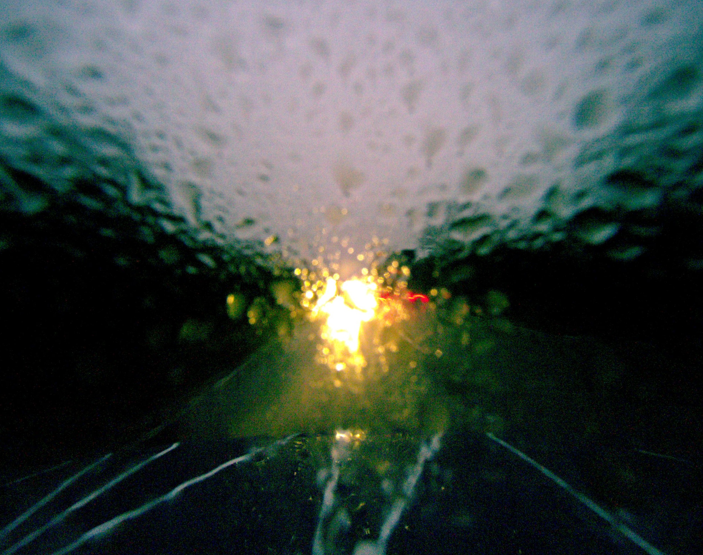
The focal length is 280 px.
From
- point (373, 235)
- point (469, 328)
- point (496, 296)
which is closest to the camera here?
point (469, 328)

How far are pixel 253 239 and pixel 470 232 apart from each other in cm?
2619

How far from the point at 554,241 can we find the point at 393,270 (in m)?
8.42

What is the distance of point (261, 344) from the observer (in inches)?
335

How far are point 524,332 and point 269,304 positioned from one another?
1865 centimetres

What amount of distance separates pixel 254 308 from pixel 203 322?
7.76m

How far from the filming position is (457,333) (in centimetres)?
947

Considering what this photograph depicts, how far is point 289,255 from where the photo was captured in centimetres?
2973

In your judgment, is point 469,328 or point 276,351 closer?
point 276,351

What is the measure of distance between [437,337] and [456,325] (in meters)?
2.76

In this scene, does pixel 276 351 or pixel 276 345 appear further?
pixel 276 345

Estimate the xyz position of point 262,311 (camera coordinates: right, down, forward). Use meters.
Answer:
(-6.62, 2.50, 20.63)

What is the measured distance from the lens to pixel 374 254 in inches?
715

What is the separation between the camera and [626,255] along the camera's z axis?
32.9ft

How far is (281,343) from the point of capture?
8706 millimetres

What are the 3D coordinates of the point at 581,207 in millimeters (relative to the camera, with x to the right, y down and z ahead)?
(11037, -3349, 14051)

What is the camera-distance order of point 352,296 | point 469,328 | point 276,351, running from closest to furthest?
point 276,351, point 469,328, point 352,296

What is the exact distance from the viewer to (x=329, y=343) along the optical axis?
845cm

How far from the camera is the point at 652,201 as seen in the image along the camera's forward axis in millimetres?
11999

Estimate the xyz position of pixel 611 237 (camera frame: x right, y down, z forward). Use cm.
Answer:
(1109, -170, 1242)

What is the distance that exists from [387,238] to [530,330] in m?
10.3

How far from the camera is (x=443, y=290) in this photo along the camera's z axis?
29483 millimetres

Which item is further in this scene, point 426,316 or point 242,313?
point 242,313
